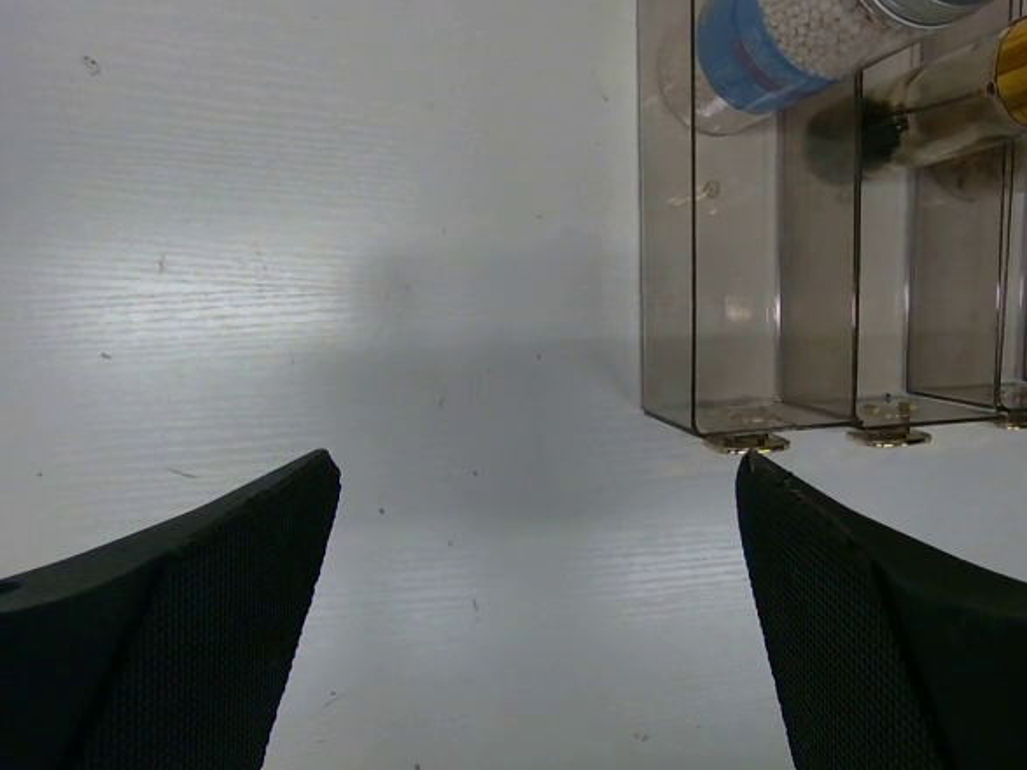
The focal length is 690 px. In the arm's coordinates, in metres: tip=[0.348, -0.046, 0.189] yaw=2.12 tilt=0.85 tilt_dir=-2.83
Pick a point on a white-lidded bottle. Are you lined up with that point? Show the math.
White-lidded bottle: at (788, 27)
Where the gripper would land, going straight down: (448, 395)
Error right in the image ≈ 0.104 m
Error up in the image ≈ 0.135 m
Image right, in the arm's axes = (cos(yaw), sin(yaw)) = (cos(2.12), sin(2.12)) = (-0.522, 0.853)
Image up, in the arm's axes = (-sin(yaw), cos(yaw)) = (-0.853, -0.522)
Move = error right × image right + error up × image up = 0.104 × (-0.522, 0.853) + 0.135 × (-0.853, -0.522) = (-0.169, 0.018) m
Goal = tip + move = (0.348, -0.046) + (-0.169, 0.018) = (0.179, -0.028) m
Distance to move = √((-0.169)² + 0.018²) = 0.170 m
Lined up (within 0.02 m)? 0.170 ≥ 0.02, so no
